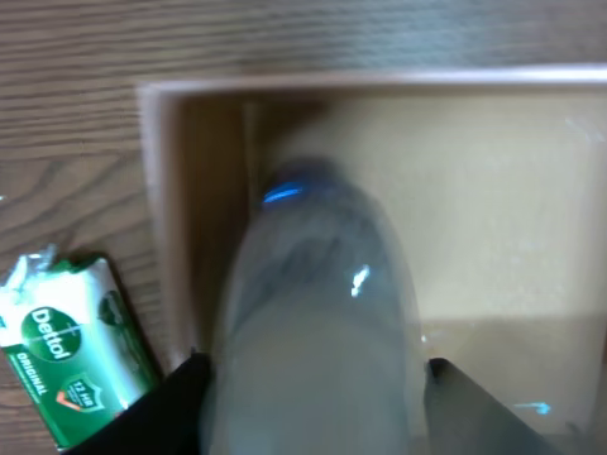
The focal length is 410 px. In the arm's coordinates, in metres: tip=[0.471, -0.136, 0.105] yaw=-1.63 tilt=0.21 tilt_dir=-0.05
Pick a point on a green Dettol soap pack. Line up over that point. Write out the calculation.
Green Dettol soap pack: pixel (68, 348)
Where the gripper would land: (323, 242)
Gap right in the picture ≈ -0.117 m
Gap up in the picture ≈ -0.045 m
Picture right, in the arm's axes = (cos(yaw), sin(yaw)) = (cos(-1.63), sin(-1.63)) = (-0.059, -0.998)
Picture up, in the arm's axes = (-sin(yaw), cos(yaw)) = (0.998, -0.059)
Move = gap right · picture right + gap up · picture up = -0.117 · (-0.059, -0.998) + (-0.045) · (0.998, -0.059) = (-0.038, 0.119) m
New position = tip + move = (0.471, -0.136) + (-0.038, 0.119) = (0.433, -0.017) m
Length of the move = √((-0.038)² + 0.119²) = 0.125 m
Lined up already (within 0.02 m)? 0.125 ≥ 0.02, so no
